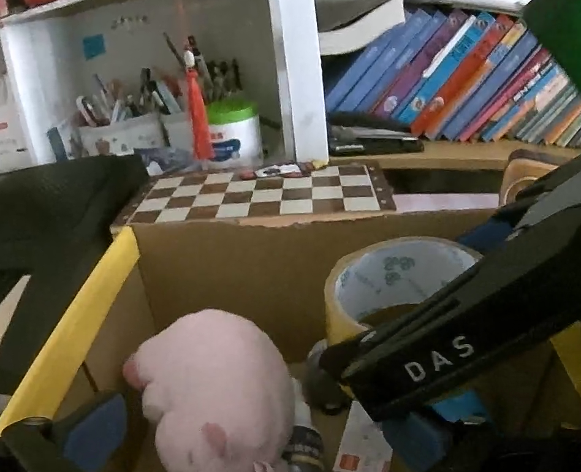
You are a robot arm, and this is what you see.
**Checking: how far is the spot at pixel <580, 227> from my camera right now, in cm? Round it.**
9 cm.

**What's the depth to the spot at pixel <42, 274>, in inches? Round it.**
16 in.

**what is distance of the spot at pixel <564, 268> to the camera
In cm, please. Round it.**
10 cm.

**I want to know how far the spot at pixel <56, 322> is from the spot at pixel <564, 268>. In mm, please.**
377 mm.

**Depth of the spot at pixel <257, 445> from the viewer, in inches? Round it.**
7 in.

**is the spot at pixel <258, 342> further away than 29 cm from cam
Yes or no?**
No.

